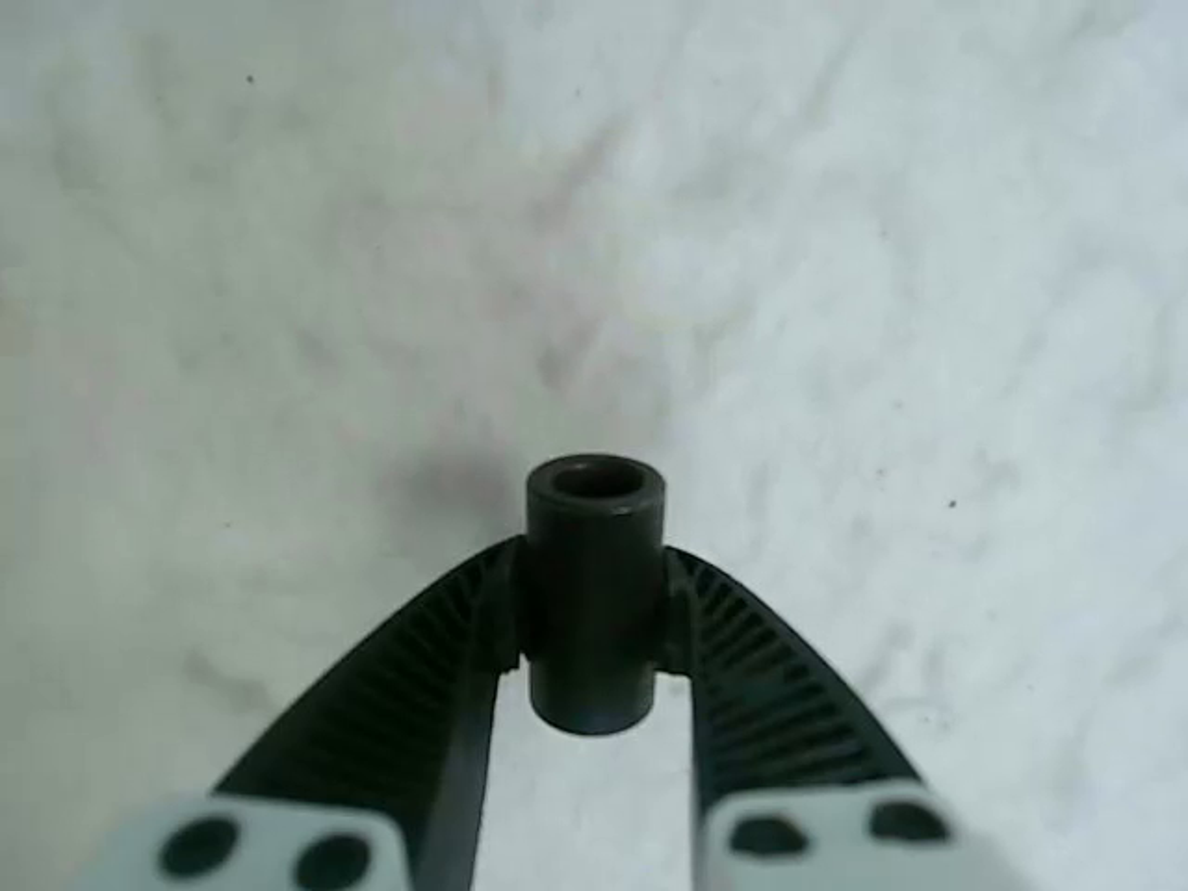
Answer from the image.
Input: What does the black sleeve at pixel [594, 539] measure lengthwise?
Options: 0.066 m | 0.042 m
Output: 0.042 m
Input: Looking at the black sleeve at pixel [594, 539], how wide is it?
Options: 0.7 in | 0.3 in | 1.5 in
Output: 0.7 in
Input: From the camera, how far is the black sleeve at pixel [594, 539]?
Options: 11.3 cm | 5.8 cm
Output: 11.3 cm
